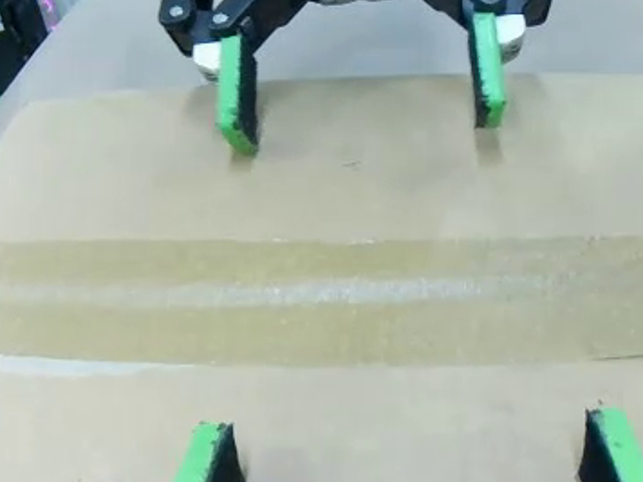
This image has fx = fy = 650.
1. I'm wondering how far the spot at (78, 452) is from the spot at (129, 44). (Unit: mm)
468 millimetres
2. I'm wondering how far the box at (345, 195) is from the spot at (38, 35). (Unit: mm)
2054 millimetres
3. I'm wondering how far the spot at (253, 147) is from the spot at (132, 354). (Unit: mm)
87 millimetres
4. I'm wondering how far the spot at (322, 394) is from the spot at (201, 237). (Unit: mm)
69 millimetres
5. What's the range from the camera to the box at (345, 195), in mm?
211 millimetres
6. camera to the spot at (129, 44) longer than camera to the spot at (322, 394)?
yes
7. What's the range from the camera to the spot at (78, 452), in mm?
156 millimetres
8. What's the distance from my viewpoint to the spot at (201, 237), in mm?
204 millimetres
